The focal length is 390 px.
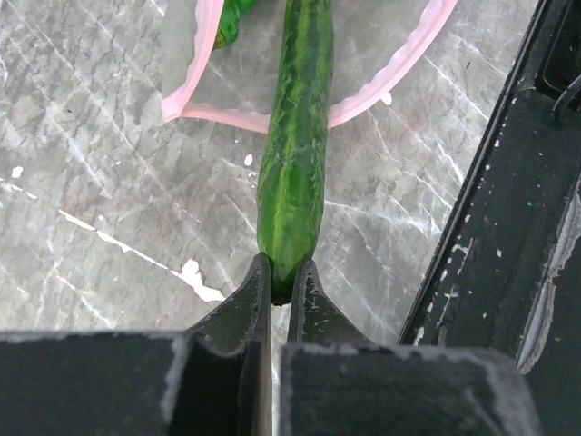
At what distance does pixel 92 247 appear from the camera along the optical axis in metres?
0.238

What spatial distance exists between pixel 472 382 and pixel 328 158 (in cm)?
23.5

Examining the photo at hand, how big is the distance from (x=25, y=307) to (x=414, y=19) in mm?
323

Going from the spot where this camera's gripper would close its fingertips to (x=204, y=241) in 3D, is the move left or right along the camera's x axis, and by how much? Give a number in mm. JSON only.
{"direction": "left", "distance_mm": 52}

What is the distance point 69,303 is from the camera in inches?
9.02

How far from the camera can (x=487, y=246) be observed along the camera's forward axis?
0.812 ft

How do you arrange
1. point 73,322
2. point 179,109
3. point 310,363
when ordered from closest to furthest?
1. point 310,363
2. point 179,109
3. point 73,322

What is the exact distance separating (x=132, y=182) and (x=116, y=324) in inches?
3.41

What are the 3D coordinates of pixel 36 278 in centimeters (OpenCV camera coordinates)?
(-14.7, 3.5, 23.2)

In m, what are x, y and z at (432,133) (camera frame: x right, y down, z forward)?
(0.099, -0.058, 0.268)

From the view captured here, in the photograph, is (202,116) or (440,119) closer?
(202,116)

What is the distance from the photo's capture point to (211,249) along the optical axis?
241 mm

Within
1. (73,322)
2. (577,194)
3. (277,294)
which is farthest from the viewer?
(577,194)

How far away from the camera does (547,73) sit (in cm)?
27.5

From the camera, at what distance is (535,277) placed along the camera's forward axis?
24.2 cm

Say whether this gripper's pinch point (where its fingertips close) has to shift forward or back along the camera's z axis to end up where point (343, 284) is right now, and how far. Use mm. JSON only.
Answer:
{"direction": "forward", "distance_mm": 89}

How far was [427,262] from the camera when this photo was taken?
245 millimetres

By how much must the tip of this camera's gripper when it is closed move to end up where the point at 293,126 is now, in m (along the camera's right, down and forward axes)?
(0.001, -0.058, 0.023)

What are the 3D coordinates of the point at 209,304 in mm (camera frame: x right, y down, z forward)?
(-47, 51, 232)

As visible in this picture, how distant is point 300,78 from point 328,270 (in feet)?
0.372

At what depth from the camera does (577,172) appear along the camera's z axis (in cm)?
26.3

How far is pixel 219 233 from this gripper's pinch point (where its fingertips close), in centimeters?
10.4

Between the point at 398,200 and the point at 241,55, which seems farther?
the point at 241,55

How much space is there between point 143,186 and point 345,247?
0.132 meters

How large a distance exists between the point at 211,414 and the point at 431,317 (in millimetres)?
215

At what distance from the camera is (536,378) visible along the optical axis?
0.224 m

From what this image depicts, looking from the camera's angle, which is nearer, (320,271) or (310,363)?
(310,363)
